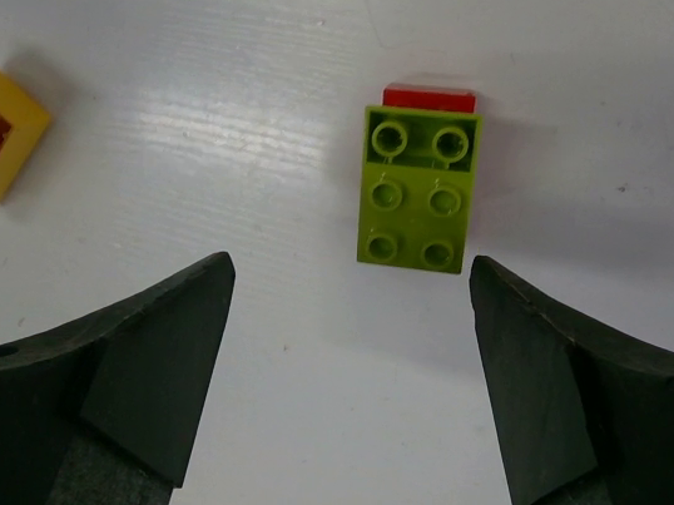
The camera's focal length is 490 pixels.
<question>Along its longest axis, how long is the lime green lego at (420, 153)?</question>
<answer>48 mm.</answer>
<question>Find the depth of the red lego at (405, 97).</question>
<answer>167 mm.</answer>
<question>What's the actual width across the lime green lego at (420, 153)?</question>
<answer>32 mm.</answer>
